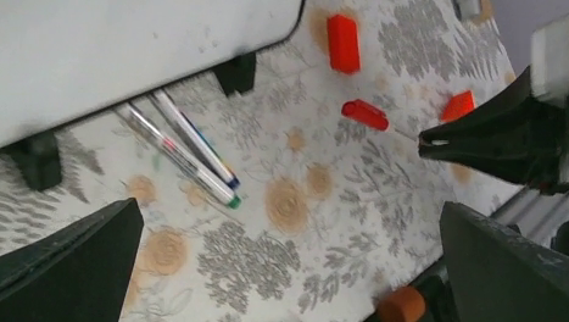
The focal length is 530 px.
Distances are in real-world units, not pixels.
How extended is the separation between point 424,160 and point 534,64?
0.263 m

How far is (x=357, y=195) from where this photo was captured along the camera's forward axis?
1.466ft

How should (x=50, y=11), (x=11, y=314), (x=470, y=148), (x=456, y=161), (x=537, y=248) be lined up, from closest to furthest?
(x=11, y=314) < (x=537, y=248) < (x=50, y=11) < (x=470, y=148) < (x=456, y=161)

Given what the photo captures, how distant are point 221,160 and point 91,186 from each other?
8.5 centimetres

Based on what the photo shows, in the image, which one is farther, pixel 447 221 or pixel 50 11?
pixel 50 11

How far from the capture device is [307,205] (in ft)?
1.329

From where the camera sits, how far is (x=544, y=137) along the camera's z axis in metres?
0.303

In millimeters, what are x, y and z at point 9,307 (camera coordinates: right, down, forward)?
(-43, 23, 82)

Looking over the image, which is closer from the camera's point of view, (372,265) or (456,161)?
(456,161)

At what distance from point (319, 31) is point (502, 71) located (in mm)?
356

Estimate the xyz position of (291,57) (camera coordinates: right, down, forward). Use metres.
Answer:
(0.006, -0.085, 0.432)

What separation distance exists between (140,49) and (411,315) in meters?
0.287

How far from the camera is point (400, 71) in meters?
0.535

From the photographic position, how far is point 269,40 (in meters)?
0.381

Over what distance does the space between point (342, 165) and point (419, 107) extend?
147 millimetres

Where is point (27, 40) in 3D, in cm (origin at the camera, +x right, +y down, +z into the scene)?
(-11.3, -5.3, 22.9)

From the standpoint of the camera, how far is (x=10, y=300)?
83mm

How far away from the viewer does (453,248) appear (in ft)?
0.438

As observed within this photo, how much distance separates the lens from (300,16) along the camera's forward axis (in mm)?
395

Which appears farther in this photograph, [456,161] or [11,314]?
[456,161]

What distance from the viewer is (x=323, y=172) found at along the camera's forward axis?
426 mm

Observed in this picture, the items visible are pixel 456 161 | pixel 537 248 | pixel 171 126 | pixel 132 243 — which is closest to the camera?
pixel 537 248

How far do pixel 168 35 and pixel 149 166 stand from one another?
3.21 inches
